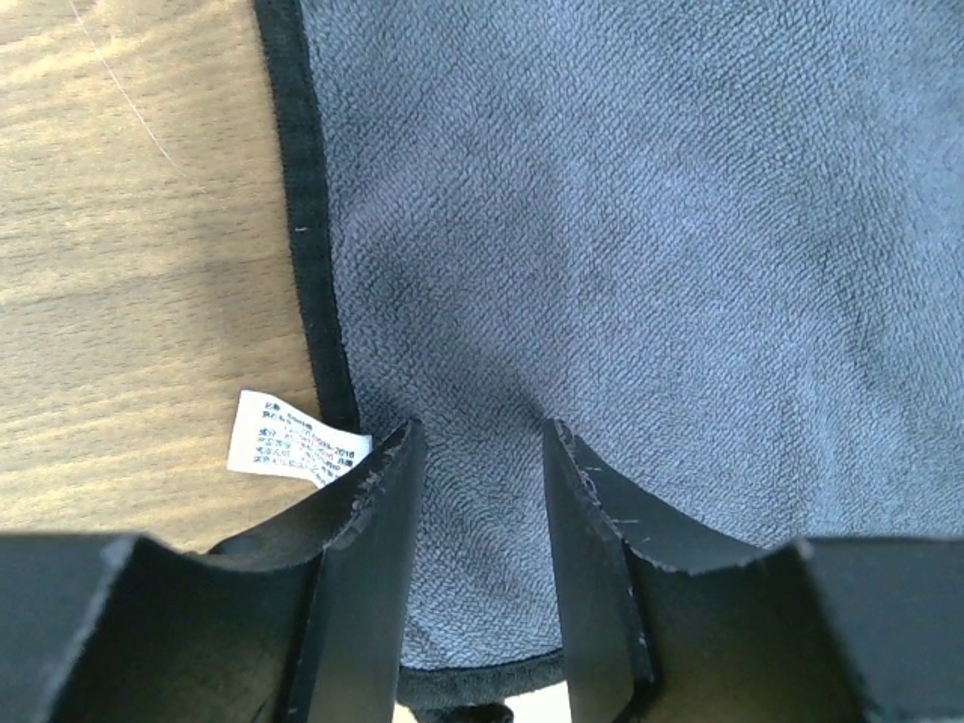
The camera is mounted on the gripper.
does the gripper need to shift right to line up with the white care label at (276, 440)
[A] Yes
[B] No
B
